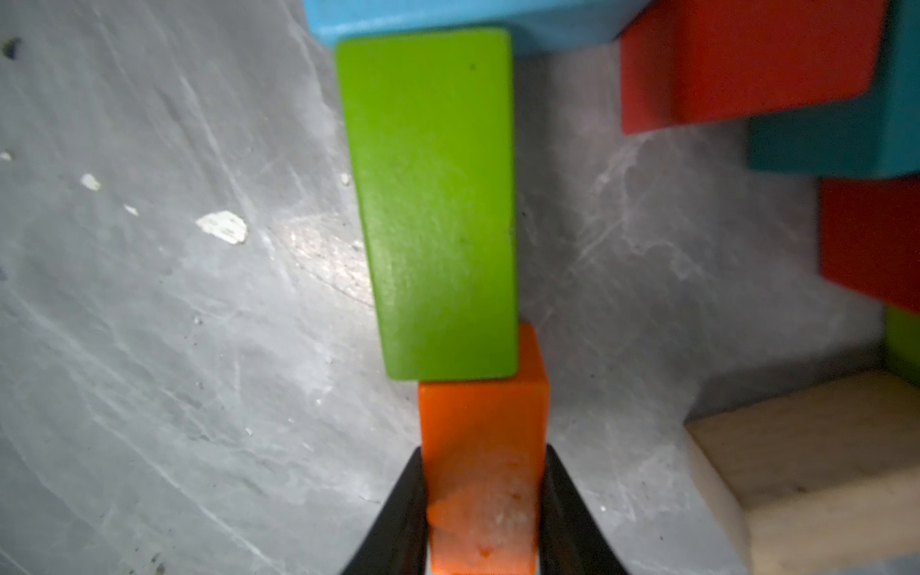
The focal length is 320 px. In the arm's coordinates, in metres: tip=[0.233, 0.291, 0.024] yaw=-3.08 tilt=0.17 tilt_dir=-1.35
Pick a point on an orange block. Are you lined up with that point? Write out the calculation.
Orange block: pixel (483, 420)
Going straight down, the gripper lands at: (470, 466)
Gap right in the picture ≈ 0.004 m
Gap up in the picture ≈ 0.026 m
Picture right, in the arm's axes = (cos(yaw), sin(yaw)) = (cos(-3.08), sin(-3.08)) = (-0.998, -0.062)
Picture up, in the arm's axes = (-sin(yaw), cos(yaw)) = (0.062, -0.998)
Move = gap right * picture right + gap up * picture up = 0.004 * (-0.998, -0.062) + 0.026 * (0.062, -0.998) = (-0.002, -0.026) m
Target = tip + move = (0.233, 0.291) + (-0.002, -0.026) = (0.231, 0.265) m
Distance to move = sqrt((-0.002)^2 + (-0.026)^2) = 0.026 m
Lined up (within 0.02 m)? 0.026 >= 0.02, so no
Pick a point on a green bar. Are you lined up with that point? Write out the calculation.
Green bar: pixel (455, 306)
Going straight down, the gripper lands at: (470, 466)
Gap right in the picture ≈ -0.003 m
Gap up in the picture ≈ 0.052 m
Picture right, in the arm's axes = (cos(yaw), sin(yaw)) = (cos(-3.08), sin(-3.08)) = (-0.998, -0.062)
Picture up, in the arm's axes = (-sin(yaw), cos(yaw)) = (0.062, -0.998)
Move = gap right * picture right + gap up * picture up = -0.003 * (-0.998, -0.062) + 0.052 * (0.062, -0.998) = (0.006, -0.052) m
Target = tip + move = (0.233, 0.291) + (0.006, -0.052) = (0.239, 0.239) m
Distance to move = sqrt(0.006^2 + (-0.052)^2) = 0.052 m
Lined up (within 0.02 m)? 0.052 >= 0.02, so no
